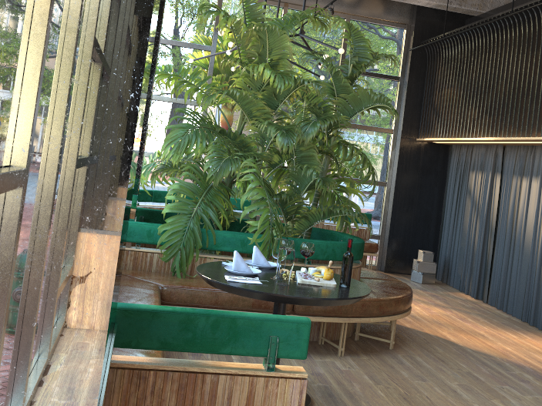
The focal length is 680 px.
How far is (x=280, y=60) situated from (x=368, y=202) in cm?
457

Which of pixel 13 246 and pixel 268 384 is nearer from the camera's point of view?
pixel 13 246

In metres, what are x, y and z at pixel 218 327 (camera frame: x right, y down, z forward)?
(-0.21, 0.49, 2.80)

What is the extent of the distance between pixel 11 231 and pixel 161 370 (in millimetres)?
1362

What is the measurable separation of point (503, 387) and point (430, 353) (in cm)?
85

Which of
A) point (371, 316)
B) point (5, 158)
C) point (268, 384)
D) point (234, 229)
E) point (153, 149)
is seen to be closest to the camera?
point (5, 158)

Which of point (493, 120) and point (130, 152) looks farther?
point (493, 120)

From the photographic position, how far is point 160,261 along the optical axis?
5.59 meters

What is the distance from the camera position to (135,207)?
563cm

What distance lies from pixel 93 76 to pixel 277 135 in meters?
4.02

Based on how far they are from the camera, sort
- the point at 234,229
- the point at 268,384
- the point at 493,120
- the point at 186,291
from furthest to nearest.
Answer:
the point at 493,120 → the point at 234,229 → the point at 186,291 → the point at 268,384

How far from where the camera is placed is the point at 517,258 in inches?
319

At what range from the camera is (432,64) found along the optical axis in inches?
391

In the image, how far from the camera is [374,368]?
5.31 meters

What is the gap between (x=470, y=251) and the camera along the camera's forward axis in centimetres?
918

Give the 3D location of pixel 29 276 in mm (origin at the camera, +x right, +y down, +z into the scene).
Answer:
(-564, 168, 1661)

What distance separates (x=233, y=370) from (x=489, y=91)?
6414 mm

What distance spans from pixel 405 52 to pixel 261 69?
202 inches

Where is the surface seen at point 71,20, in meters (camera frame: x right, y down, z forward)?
(-0.48, -0.44, 1.62)

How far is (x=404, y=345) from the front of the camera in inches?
241

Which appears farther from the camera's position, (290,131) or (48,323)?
(290,131)

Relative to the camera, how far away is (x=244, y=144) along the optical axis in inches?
243

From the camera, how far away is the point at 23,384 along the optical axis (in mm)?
1681
